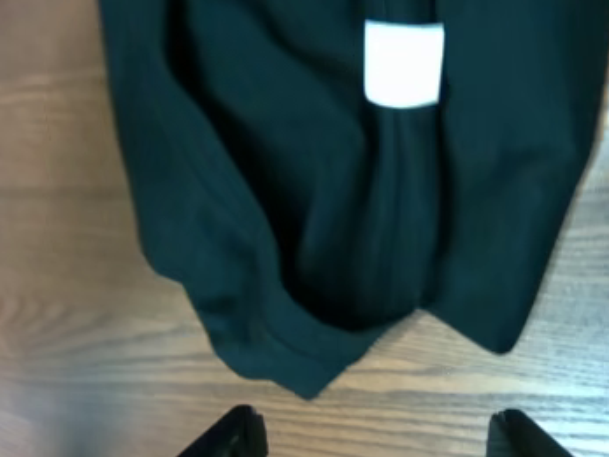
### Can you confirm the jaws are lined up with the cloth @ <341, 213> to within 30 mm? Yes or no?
yes

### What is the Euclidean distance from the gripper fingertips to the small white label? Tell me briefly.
139 mm.

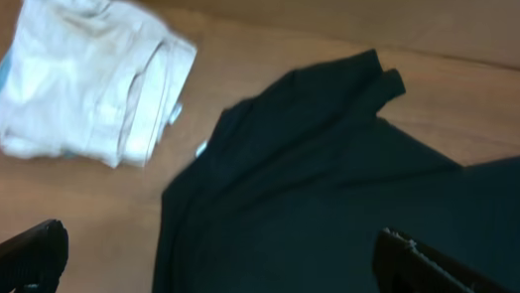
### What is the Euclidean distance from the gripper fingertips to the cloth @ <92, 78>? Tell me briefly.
450 mm.

